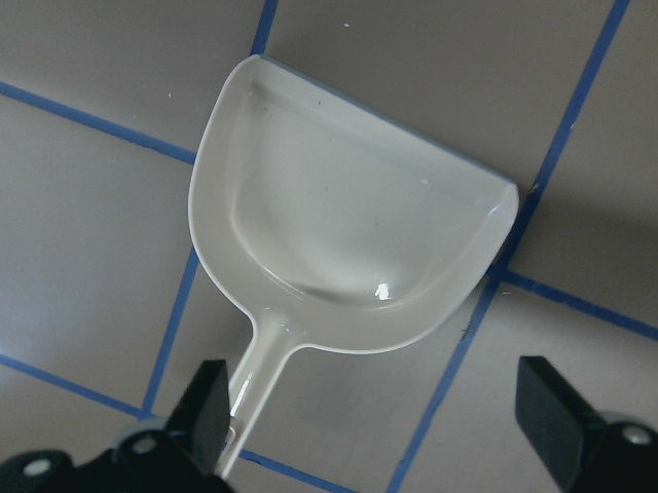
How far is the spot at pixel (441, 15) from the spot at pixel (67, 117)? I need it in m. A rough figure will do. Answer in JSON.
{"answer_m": 0.30}
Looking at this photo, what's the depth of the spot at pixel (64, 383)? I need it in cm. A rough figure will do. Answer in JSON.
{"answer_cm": 44}
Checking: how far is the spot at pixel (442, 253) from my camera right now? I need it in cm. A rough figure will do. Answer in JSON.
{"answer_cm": 37}
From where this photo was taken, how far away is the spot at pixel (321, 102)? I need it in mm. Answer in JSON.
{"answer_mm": 352}
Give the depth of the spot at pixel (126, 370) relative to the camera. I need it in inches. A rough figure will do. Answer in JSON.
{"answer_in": 17}
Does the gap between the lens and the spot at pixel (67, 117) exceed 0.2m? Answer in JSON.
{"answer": true}
